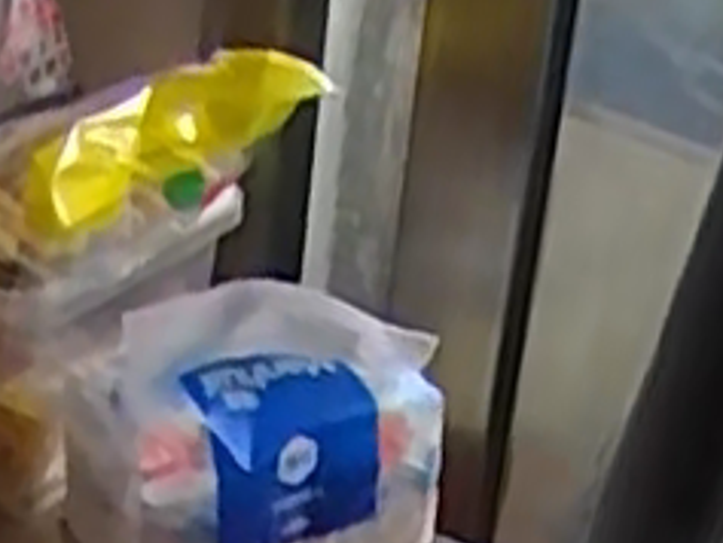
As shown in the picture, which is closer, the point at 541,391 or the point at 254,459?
the point at 254,459

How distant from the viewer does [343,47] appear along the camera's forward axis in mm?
1005

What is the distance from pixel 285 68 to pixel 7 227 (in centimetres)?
14.5

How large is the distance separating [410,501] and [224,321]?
0.118m

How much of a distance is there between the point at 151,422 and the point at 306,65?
0.611 ft

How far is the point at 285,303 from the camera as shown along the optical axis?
76.3 cm

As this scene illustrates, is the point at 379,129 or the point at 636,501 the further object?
the point at 379,129

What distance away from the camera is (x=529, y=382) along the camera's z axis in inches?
33.15

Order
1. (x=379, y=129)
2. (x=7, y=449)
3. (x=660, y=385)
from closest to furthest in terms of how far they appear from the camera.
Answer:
(x=660, y=385) < (x=7, y=449) < (x=379, y=129)

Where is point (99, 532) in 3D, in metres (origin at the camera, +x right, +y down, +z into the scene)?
(-0.111, 0.110, 0.764)

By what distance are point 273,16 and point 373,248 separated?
231mm

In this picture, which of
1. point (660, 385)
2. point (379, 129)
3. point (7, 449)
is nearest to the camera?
point (660, 385)

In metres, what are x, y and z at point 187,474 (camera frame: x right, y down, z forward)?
(-0.070, 0.082, 0.729)

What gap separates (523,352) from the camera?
0.848 meters

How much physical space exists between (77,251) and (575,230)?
0.280 m

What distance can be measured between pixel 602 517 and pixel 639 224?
14.5 cm

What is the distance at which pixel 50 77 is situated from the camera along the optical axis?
86.0 centimetres

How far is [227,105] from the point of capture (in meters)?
0.807

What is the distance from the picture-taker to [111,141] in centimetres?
75.3

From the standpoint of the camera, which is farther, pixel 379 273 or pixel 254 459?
pixel 379 273

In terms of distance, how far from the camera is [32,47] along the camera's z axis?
851 mm

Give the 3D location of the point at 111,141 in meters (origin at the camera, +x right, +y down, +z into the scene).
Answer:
(-0.105, -0.054, 0.753)

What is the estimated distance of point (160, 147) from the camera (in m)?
0.774
